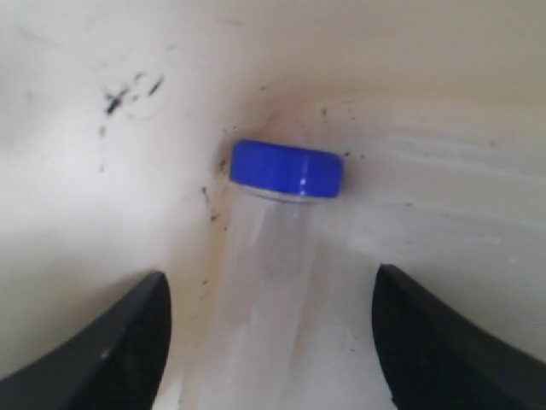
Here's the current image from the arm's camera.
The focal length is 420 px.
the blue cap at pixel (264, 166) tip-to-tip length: 2.9 cm
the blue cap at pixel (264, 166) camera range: 10.3 cm
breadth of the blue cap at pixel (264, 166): 1.1 cm
